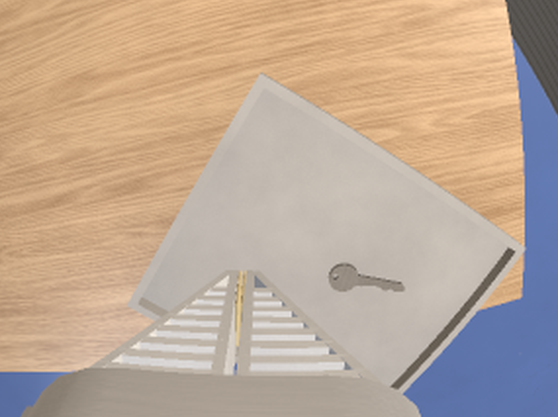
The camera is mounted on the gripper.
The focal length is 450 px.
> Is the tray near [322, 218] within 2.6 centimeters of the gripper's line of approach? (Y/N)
N
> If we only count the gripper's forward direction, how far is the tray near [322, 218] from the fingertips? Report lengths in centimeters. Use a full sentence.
Measured along the approach axis, the fingertips are short of the tray near [322, 218] by 10.7 centimeters.
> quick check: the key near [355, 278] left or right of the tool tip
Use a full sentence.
To bring the tool in line with the key near [355, 278], nudge it right.
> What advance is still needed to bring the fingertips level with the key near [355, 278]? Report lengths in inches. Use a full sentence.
The gripper's remaining advance to be level with the key near [355, 278] is 4.1 inches.
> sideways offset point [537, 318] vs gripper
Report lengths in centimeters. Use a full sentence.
The left-right offset of point [537, 318] with respect to the end effector is 22.1 centimeters right.
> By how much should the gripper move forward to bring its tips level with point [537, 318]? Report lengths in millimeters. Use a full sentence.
For the fingertips to be even with point [537, 318], the arm must advance 108 millimeters.
